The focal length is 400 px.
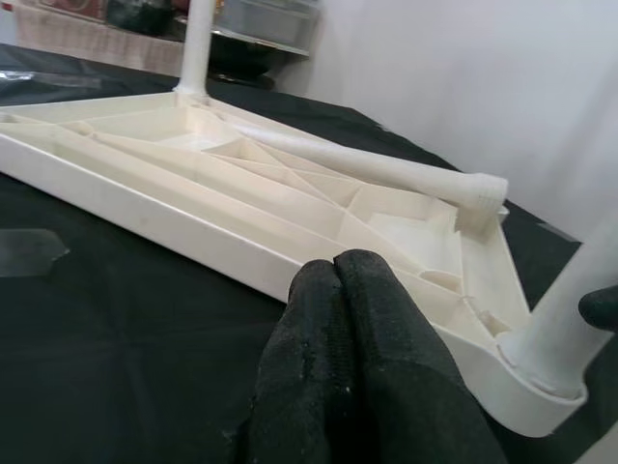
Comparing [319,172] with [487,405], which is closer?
[487,405]

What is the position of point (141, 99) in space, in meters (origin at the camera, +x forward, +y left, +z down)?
(0.467, 0.205, -0.157)

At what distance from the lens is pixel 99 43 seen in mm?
1076

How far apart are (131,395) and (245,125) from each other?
37.0 centimetres

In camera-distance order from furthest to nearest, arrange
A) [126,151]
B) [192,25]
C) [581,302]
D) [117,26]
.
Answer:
1. [117,26]
2. [192,25]
3. [126,151]
4. [581,302]

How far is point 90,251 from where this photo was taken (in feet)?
0.857

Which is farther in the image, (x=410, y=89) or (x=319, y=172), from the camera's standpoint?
(x=410, y=89)

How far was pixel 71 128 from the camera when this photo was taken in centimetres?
34.5

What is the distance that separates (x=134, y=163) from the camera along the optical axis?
12.74 inches

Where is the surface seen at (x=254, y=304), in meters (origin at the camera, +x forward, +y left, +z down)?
(0.259, 0.039, 0.048)

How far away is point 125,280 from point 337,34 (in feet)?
3.090

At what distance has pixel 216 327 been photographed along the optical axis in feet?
0.767

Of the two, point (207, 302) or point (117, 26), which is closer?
point (207, 302)

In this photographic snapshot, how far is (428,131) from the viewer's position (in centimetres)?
83.6

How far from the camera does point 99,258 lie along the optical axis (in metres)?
0.258

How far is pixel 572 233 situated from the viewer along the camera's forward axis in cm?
61.9

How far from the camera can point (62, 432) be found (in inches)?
6.31

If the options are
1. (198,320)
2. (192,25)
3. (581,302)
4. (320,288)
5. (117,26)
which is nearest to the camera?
(320,288)

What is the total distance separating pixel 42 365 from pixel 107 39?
1.161 metres

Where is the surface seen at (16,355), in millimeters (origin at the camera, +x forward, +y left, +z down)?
(184, 139, 58)

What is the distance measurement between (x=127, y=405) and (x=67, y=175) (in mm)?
193

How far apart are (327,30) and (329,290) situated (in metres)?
1.094

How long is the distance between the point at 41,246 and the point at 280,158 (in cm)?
23.8
